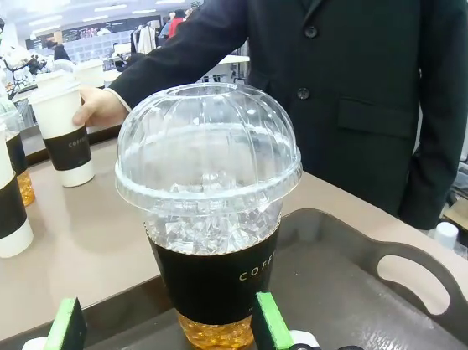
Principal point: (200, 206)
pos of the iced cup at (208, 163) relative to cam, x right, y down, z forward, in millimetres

(3, -18, 117)

